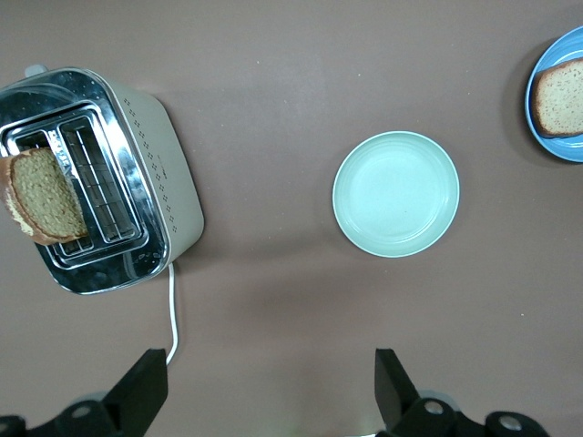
Input: Estimate how far from the lens the slice at <560, 97> is. Report lengths in inches. Reply in plain English.
Output: From where the picture was taken, the slice at <560, 97> is about 20.6 in away.
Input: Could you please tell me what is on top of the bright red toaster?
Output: The toaster is actually cream or off-white rather than bright red, and a slice of bread is on top of it.
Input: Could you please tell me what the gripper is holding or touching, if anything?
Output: Nothing; it appears empty.
Input: Guess how far the surface at <446, 137> is from the lens. Report lengths in inches. Reply in plain English.
Output: The distance between the lens and the surface at <446, 137> is 22.0 in.
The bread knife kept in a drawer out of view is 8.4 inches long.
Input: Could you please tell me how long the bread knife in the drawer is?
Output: The bread knife in the drawer is 8.4 inches long.
Input: Is the surface at <520, 92> more remote from the camera than the surface at <65, 347>? Yes or no?
Output: No.
Input: Where along the depth axis is the plate at <567, 148>, counting from the camera? Report lengths in inches. Reply in plain English.
Output: The distance from the camera to the plate at <567, 148> comes out to 21.5 in.
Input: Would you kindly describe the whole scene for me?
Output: A cream toaster with a shiny metal top sits on a plain grey-brown surface, with a slice of bread resting on it. An empty pale green plate is near the middle, and a blue plate with another slice of bread is at the right edge. Two dark gripper fingers reach in from the bottom of the view.
